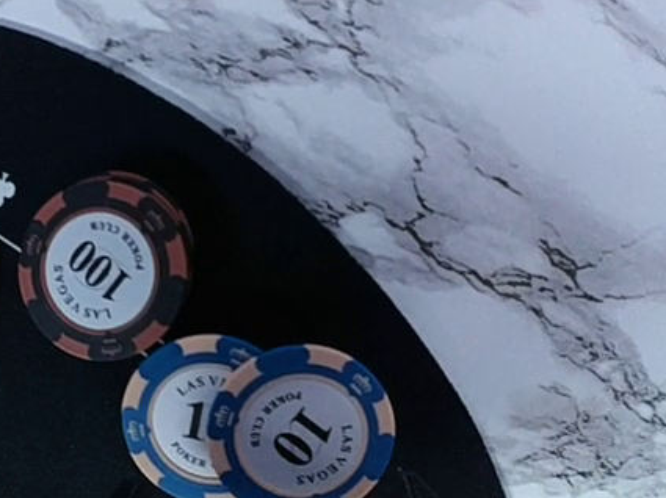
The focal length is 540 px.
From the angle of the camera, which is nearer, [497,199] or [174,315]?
[174,315]

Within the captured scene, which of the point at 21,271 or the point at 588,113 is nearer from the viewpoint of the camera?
the point at 21,271

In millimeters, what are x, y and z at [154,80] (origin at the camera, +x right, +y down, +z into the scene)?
(-44, -43, 126)

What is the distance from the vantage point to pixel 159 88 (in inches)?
4.98

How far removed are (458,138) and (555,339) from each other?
58 millimetres

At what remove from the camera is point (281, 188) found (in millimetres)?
125

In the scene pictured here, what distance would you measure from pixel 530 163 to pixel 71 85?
120mm

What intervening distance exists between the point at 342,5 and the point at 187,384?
10.0cm

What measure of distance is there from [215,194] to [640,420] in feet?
0.438

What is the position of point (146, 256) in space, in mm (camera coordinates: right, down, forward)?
(-39, 2, 110)

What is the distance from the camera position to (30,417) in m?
0.119

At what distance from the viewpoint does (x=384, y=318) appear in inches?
5.00

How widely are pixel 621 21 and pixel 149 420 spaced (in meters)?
0.167

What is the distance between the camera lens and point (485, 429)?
131mm

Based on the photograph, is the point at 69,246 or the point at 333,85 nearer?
the point at 69,246

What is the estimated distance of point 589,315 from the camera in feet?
0.441

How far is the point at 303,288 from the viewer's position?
0.412 feet

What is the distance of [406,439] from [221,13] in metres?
0.117

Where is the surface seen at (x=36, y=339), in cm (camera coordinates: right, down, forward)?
(-7.3, 2.3, 11.9)

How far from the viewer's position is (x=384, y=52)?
13.1 cm

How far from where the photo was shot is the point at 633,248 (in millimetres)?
136
